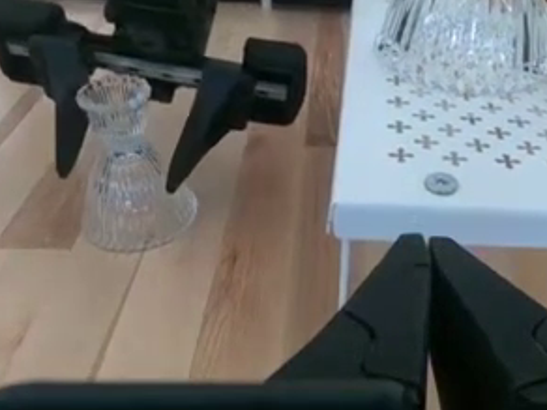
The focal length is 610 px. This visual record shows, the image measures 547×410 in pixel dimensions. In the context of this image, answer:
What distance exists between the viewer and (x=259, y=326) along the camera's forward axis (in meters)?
0.33

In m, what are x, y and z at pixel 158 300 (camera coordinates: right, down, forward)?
(-0.061, 0.051, 0.352)

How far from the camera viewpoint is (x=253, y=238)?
386 mm

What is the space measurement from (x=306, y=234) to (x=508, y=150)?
0.22 meters

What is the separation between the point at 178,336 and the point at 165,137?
191 millimetres

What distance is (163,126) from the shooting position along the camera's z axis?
1.608ft

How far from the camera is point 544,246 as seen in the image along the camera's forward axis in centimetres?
16.1

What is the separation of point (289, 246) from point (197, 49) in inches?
5.06

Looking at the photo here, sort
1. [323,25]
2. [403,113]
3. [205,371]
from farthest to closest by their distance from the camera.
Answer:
[323,25] → [205,371] → [403,113]

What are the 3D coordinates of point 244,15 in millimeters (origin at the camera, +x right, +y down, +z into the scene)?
(-30, -206, 663)

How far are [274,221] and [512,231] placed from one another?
9.70 inches

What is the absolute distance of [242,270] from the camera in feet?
1.20

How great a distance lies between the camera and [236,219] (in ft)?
1.32

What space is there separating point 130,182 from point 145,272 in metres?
0.06

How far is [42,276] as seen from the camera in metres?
0.37

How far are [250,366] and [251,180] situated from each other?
15.3 centimetres

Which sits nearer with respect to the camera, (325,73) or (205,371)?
(205,371)

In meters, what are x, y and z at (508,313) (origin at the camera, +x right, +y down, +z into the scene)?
(0.028, 0.013, 0.070)

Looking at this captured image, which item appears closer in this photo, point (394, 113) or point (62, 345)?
point (394, 113)

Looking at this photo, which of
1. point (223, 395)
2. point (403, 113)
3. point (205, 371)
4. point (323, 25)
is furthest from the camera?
point (323, 25)

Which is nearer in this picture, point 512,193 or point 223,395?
point 223,395

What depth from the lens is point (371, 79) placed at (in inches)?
8.33

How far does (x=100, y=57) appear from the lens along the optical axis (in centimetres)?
36.8
